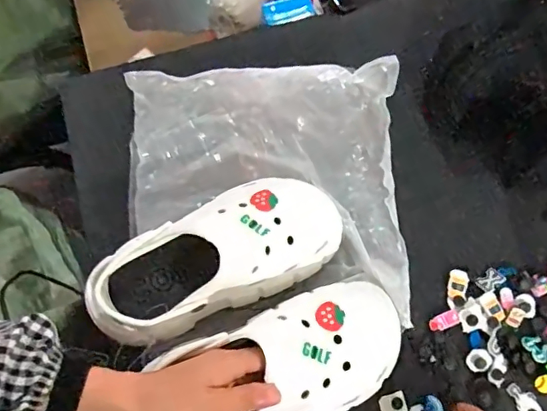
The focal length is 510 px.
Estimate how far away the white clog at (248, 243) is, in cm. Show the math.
Edge pixels: (93, 321), (334, 202)
True size ≈ 25.7 cm
Apparent size = √((334 − 93)² + (321 − 202)²) = 269 px
Distance = focal length × true size ÷ apparent size = 510 × 25.7 ÷ 269 = 48.7 cm
